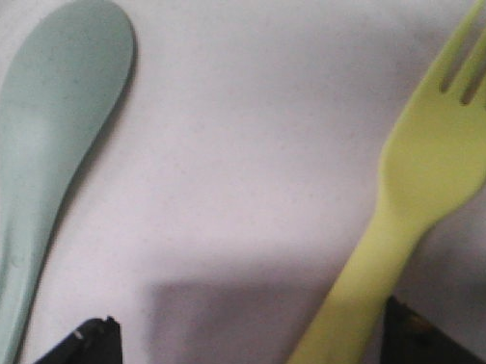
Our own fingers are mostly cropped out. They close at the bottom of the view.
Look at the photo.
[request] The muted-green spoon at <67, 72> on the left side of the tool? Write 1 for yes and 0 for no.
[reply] 1
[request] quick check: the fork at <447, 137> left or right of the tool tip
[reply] Pretty sure it's right.
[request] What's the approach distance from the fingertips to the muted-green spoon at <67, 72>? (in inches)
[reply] It's 2 in.
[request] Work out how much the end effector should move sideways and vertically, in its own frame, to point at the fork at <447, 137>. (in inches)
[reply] The gripper should go 2 in to the right and 2 in up.
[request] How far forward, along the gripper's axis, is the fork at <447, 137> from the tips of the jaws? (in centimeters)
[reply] Around 2 cm to go.
